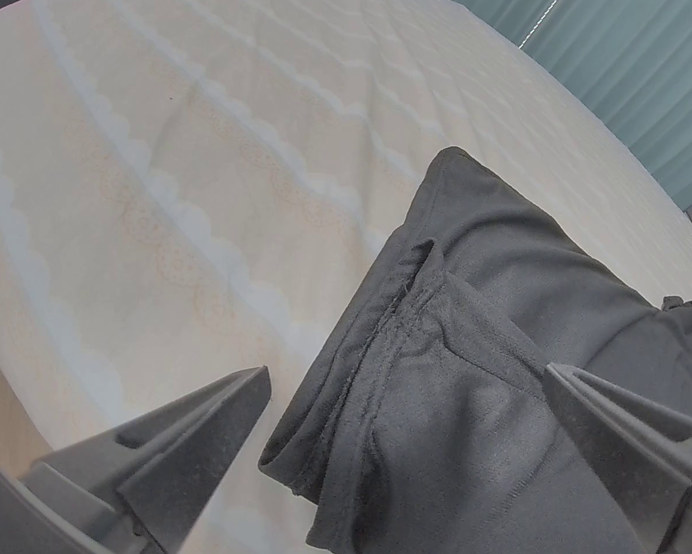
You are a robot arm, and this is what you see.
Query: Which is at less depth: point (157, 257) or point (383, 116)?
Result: point (157, 257)
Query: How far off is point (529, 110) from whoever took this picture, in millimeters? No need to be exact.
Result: 423
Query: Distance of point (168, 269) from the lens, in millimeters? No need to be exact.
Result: 134
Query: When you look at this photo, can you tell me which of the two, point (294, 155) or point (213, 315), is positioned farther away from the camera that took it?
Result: point (294, 155)
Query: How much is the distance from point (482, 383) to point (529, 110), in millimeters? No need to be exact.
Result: 519
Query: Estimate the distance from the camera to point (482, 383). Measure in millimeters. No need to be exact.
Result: 146
